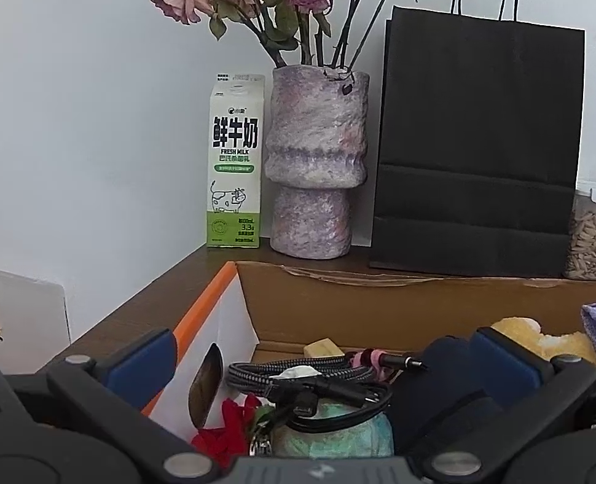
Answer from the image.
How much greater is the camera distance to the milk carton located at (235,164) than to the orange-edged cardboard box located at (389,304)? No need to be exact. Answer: By about 0.26 m.
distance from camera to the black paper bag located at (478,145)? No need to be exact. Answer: 0.51 m.
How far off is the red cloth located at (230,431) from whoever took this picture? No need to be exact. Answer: Maybe 0.18 m.
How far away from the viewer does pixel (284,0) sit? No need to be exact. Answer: It's roughly 0.51 m from the lens.
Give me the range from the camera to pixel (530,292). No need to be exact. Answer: About 0.32 m.
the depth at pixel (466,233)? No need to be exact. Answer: 0.54 m.
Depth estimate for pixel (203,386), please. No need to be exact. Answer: Depth: 0.23 m.
